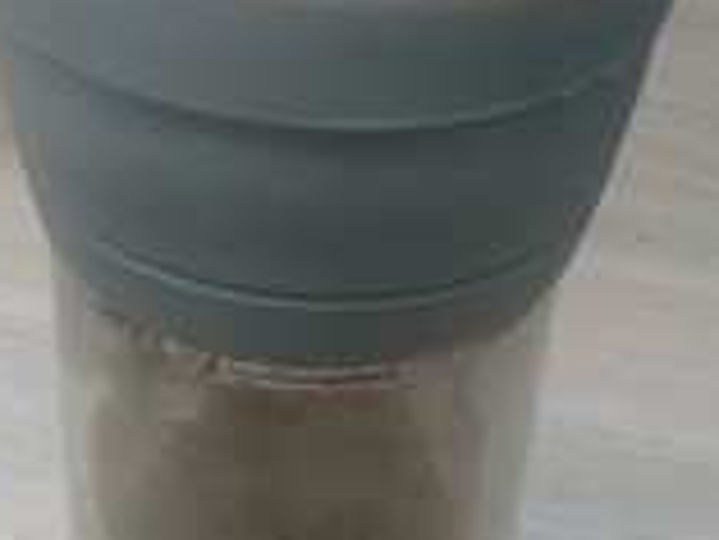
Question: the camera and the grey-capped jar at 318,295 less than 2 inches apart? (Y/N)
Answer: N.

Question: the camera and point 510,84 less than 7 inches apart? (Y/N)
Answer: Y.

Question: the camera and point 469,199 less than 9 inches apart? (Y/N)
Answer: Y.

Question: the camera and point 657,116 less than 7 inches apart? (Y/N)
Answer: N.

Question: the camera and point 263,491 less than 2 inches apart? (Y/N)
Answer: N.

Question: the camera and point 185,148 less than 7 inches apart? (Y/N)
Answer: Y.

